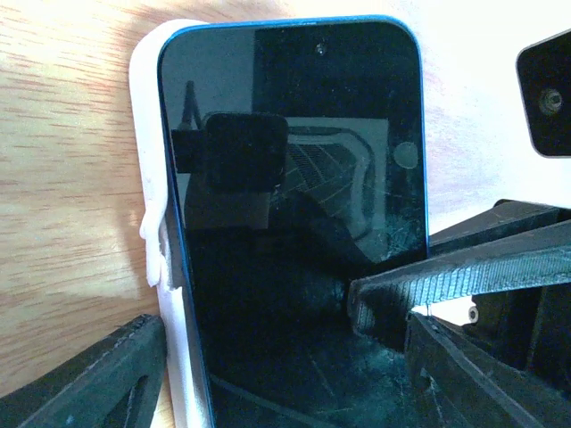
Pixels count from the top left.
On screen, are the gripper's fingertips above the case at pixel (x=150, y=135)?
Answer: No.
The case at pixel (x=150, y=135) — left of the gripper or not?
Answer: Yes.
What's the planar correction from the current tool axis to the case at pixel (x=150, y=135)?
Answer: 34 millimetres to the left; 51 millimetres up.
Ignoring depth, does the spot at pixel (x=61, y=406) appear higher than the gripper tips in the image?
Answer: No.
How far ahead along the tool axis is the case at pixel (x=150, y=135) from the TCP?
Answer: 14 millimetres.
